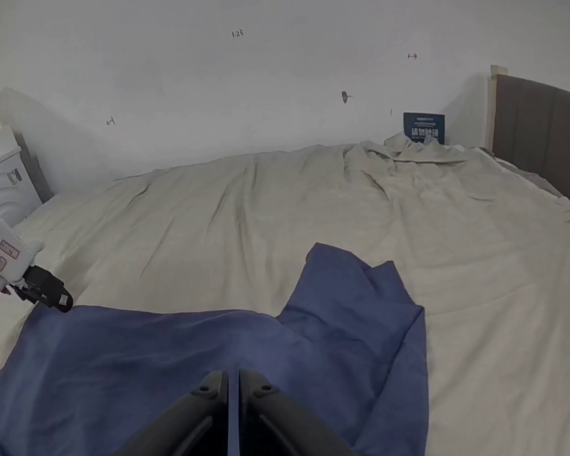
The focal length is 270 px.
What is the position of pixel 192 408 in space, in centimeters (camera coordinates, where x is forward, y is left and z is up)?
(6.9, 2.7, -5.6)

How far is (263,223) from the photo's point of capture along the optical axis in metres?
0.520

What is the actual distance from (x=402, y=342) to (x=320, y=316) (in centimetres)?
9.9

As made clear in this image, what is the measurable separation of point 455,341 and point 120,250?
1.942 ft

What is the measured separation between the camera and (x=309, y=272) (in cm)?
36.0

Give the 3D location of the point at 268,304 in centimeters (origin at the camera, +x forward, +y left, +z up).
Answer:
(34.3, 2.0, -9.9)

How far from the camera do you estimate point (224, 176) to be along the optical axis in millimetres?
784

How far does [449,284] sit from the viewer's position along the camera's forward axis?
340mm

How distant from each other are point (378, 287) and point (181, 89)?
0.997m

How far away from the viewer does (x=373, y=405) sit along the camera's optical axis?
0.213 metres

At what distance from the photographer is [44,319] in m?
0.318

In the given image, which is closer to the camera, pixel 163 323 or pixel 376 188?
pixel 163 323

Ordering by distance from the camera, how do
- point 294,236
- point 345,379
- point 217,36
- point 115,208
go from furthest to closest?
point 217,36 > point 115,208 > point 294,236 > point 345,379

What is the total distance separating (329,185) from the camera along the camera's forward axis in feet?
2.118

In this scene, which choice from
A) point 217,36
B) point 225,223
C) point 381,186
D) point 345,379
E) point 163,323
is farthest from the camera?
point 217,36

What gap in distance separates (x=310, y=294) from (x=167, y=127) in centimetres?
98.4

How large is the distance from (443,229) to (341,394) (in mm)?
356

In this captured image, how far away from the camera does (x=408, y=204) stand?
0.534 meters

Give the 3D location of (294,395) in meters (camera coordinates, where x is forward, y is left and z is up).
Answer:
(0.224, -0.015, -0.156)

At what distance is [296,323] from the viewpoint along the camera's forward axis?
0.297 meters

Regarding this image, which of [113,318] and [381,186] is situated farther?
[381,186]

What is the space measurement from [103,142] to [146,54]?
0.467 metres

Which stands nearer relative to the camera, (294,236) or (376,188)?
(294,236)
